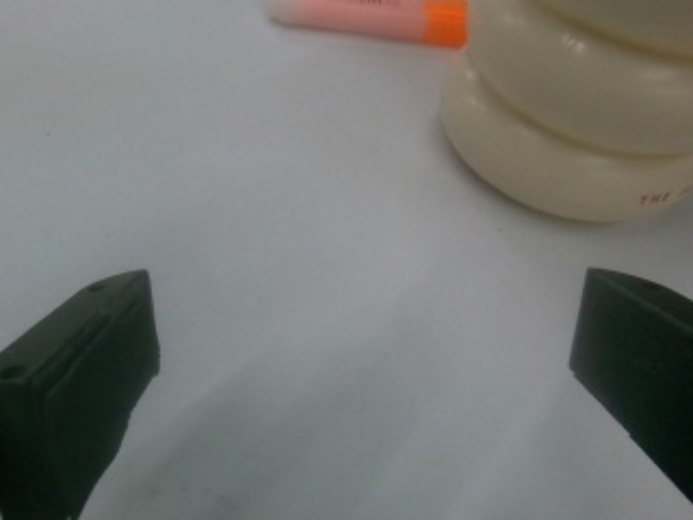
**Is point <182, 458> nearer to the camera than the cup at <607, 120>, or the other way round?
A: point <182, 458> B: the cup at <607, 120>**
A

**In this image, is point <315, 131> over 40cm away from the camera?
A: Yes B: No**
B

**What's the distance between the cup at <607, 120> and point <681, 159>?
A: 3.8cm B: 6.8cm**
A

